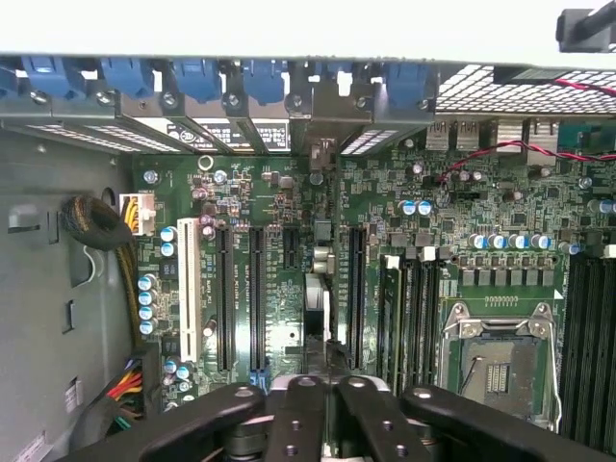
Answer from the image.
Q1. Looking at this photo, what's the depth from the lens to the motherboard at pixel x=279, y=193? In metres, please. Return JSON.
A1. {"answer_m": 0.232}

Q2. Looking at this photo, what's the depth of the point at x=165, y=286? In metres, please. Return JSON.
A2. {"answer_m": 0.233}

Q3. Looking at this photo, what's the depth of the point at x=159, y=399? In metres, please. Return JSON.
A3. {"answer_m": 0.233}

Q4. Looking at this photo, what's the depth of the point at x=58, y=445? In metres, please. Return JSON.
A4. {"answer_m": 0.168}

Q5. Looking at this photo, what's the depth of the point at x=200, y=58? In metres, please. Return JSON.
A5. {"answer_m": 0.081}

